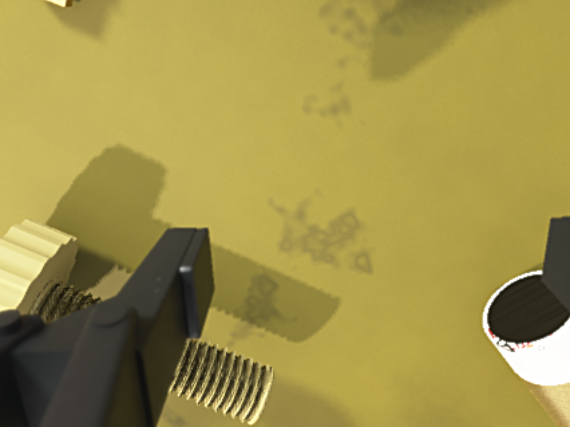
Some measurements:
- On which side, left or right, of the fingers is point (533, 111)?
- Right!
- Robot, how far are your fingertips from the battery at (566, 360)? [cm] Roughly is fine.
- Approximately 8cm.
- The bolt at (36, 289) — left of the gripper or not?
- yes
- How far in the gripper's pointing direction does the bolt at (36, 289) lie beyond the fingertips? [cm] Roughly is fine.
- About 3cm, forward only.
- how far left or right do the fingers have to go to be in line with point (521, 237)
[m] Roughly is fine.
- 0.06m right, more or less.
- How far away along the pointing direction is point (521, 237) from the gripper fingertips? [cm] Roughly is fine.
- 6cm or so.
